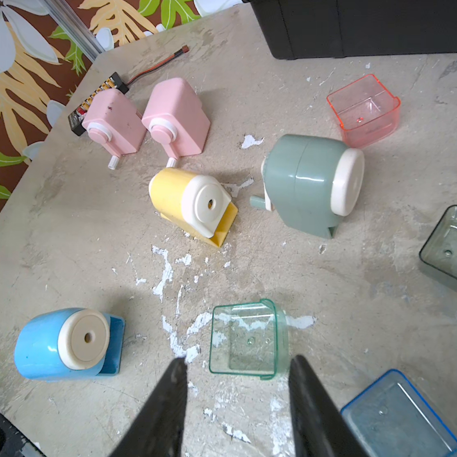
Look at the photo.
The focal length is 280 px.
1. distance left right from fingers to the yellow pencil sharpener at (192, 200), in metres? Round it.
That's 0.04 m to the left.
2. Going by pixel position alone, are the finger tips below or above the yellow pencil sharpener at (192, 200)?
In the image, the finger tips are below the yellow pencil sharpener at (192, 200).
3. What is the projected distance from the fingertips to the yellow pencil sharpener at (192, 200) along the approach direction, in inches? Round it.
About 6 in along the axis.
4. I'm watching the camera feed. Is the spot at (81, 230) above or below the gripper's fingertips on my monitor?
In the camera image, the spot at (81, 230) is above the gripper's fingertips.
